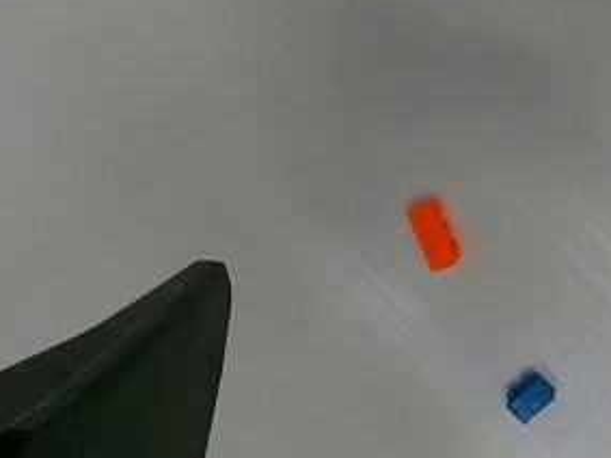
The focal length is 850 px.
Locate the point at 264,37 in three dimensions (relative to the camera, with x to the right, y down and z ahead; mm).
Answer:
(-14, -68, 302)

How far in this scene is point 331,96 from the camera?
300 mm

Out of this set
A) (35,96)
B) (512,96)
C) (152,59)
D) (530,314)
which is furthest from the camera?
(35,96)

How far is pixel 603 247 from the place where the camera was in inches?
11.12

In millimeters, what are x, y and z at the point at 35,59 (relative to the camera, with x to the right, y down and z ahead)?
(-100, -65, 335)

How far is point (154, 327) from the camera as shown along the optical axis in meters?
0.117

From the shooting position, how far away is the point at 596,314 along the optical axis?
290mm

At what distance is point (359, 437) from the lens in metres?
0.336

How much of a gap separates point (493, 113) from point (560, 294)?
69 mm

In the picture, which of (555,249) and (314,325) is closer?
(555,249)

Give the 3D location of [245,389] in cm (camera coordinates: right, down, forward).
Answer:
(-2.2, 6.2, 34.7)

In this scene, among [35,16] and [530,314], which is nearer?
[530,314]

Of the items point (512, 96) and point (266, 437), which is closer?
point (512, 96)

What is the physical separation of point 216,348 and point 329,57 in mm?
170

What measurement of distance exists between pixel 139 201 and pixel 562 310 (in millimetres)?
164

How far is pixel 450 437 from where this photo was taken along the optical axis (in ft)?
1.060

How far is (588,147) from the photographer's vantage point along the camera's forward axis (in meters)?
0.275

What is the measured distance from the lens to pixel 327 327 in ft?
1.072

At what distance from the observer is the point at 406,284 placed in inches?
12.24

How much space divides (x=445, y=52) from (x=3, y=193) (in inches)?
7.36

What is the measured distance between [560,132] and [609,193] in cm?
2.7

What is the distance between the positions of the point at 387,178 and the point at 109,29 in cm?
11.6

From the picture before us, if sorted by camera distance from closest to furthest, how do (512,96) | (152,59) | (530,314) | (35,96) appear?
(512,96), (530,314), (152,59), (35,96)
